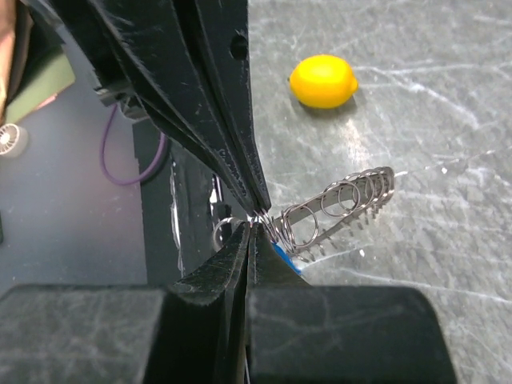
Question: Not the length, the width: how wide is the yellow lemon seen at <322, 80>? A rough figure will do.
Answer: Measured across, the yellow lemon seen at <322, 80> comes to 88 millimeters.

Question: How far is the yellow lemon seen at <322, 80> from me, looking through this camera? A rough figure will do.
Answer: The yellow lemon seen at <322, 80> lies at roughly 395 millimeters from the camera.

